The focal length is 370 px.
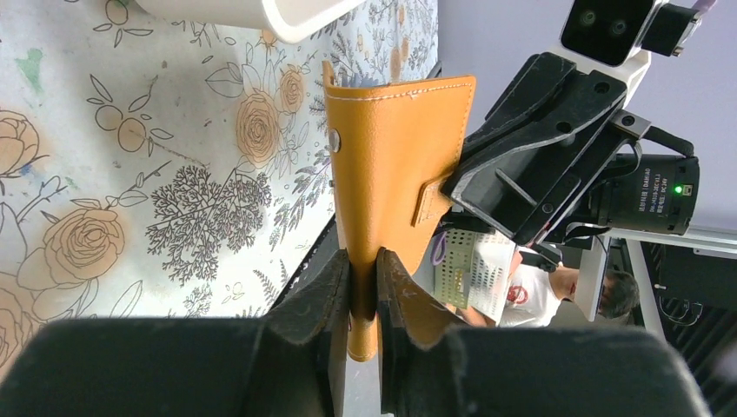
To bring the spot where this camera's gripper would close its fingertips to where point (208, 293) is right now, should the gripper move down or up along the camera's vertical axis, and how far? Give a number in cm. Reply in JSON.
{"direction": "down", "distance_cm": 2.2}

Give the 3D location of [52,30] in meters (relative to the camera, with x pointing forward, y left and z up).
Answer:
(0.112, 0.096, 0.055)

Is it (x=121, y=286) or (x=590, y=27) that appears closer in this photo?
(x=121, y=286)

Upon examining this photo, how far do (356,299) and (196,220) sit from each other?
3.63 inches

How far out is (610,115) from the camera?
200 millimetres

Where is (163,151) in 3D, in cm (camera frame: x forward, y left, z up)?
(15.4, 8.6, 2.5)

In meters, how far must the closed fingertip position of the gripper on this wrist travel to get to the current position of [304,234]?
0.134

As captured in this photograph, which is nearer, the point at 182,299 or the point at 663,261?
the point at 182,299

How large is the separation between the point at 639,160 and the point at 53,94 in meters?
0.313

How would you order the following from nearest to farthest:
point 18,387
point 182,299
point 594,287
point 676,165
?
point 18,387 < point 182,299 < point 676,165 < point 594,287

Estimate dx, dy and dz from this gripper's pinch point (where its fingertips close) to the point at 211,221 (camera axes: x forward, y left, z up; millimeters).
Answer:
(35, 76, 14)

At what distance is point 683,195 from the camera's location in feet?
0.795

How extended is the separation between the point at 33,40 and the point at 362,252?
0.116 meters

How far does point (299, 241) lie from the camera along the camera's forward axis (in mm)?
271

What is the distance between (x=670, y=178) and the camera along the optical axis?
246 millimetres

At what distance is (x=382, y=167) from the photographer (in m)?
0.116

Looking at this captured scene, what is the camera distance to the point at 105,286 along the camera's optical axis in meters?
0.138

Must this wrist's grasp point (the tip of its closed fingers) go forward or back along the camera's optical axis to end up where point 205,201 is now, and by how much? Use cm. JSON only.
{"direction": "forward", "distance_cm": 3.0}

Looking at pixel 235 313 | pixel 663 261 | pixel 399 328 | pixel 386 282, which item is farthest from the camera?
pixel 663 261

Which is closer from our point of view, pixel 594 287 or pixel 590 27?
pixel 590 27

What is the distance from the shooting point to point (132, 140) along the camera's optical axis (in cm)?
14.0

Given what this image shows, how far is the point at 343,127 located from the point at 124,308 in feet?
0.381

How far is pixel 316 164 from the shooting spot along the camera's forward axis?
28.1 cm

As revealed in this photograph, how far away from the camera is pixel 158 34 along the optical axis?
0.144 m

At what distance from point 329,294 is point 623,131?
7.90 inches

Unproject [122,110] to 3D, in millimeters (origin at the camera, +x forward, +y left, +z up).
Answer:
(135, 90, 37)

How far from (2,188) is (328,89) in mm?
97
